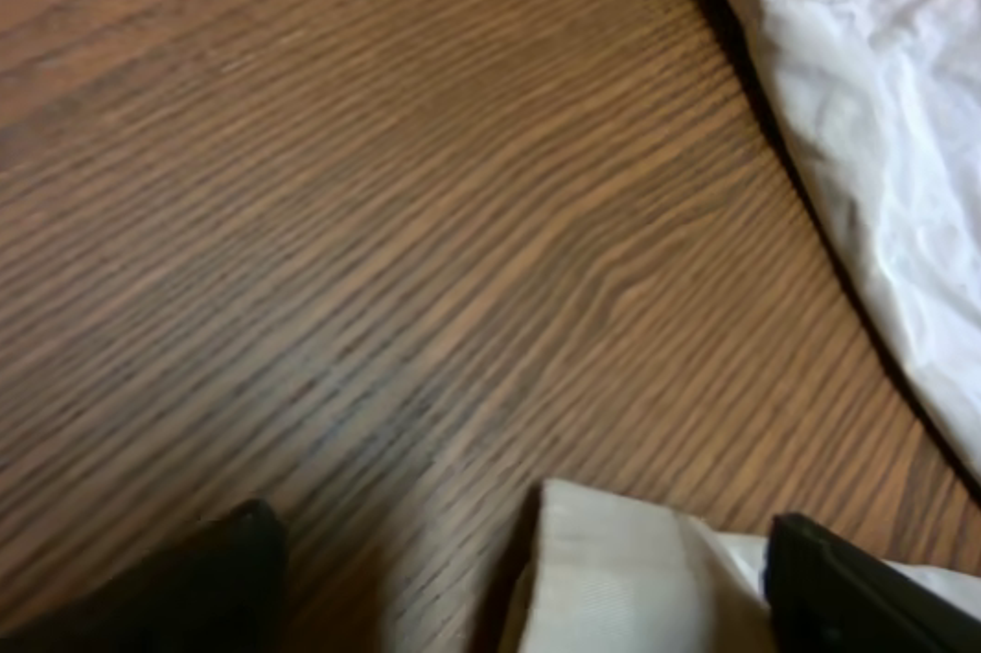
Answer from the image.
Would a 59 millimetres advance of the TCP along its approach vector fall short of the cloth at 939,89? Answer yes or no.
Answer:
yes
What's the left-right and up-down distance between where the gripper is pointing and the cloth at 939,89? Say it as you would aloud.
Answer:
right: one hundred thirty-one millimetres, then up: fifty-seven millimetres
